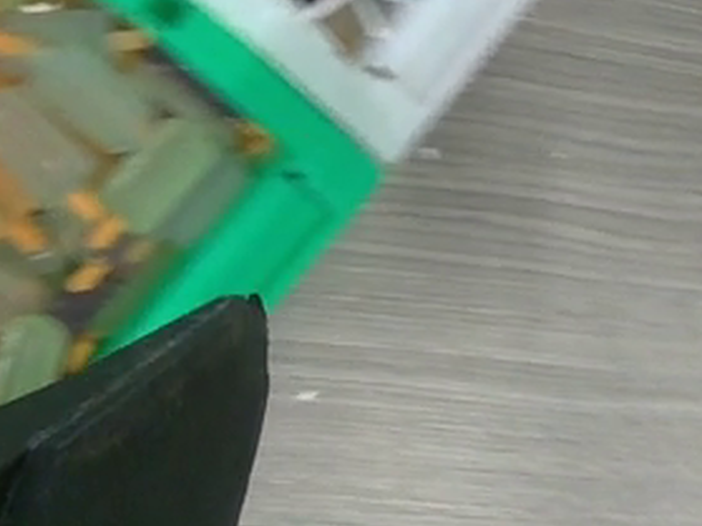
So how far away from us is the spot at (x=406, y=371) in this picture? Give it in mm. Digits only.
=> 305
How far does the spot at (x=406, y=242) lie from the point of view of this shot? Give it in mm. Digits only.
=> 301
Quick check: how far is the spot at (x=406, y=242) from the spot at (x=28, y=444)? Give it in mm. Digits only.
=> 204
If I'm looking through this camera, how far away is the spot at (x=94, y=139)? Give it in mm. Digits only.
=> 267
